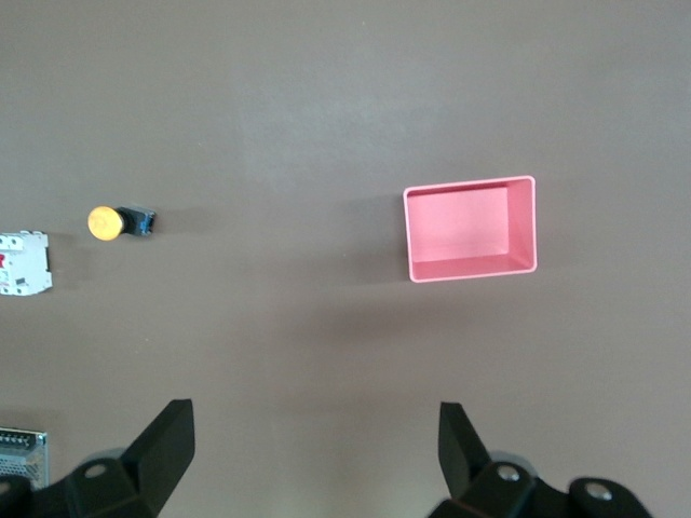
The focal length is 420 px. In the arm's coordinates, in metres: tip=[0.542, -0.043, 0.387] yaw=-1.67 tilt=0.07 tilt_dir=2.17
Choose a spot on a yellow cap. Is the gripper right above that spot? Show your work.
Yellow cap: pixel (106, 223)
Where the gripper would land: (353, 257)
Error right in the image ~ -0.279 m
Error up in the image ~ 0.054 m
Image right, in the arm's axes = (cos(yaw), sin(yaw)) = (cos(-1.67), sin(-1.67)) = (-0.099, -0.995)
Image up, in the arm's axes = (-sin(yaw), cos(yaw)) = (0.995, -0.099)
Move = error right * image right + error up * image up = -0.279 * (-0.099, -0.995) + 0.054 * (0.995, -0.099) = (0.081, 0.272) m
Target = tip + move = (0.542, -0.043) + (0.081, 0.272) = (0.623, 0.229) m
Length of the move = sqrt(0.081**2 + 0.272**2) = 0.284 m
Lined up (within 0.02 m)? 0.284 >= 0.02, so no
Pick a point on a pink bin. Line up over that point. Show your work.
Pink bin: pixel (471, 229)
Where the gripper would land: (353, 257)
Error right in the image ~ 0.152 m
Error up in the image ~ 0.037 m
Image right, in the arm's axes = (cos(yaw), sin(yaw)) = (cos(-1.67), sin(-1.67)) = (-0.099, -0.995)
Image up, in the arm's axes = (-sin(yaw), cos(yaw)) = (0.995, -0.099)
Move = error right * image right + error up * image up = 0.152 * (-0.099, -0.995) + 0.037 * (0.995, -0.099) = (0.022, -0.155) m
Target = tip + move = (0.542, -0.043) + (0.022, -0.155) = (0.564, -0.198) m
Length of the move = sqrt(0.022**2 + (-0.155)**2) = 0.157 m
Lined up before moving (within 0.02 m)? 0.157 >= 0.02, so no
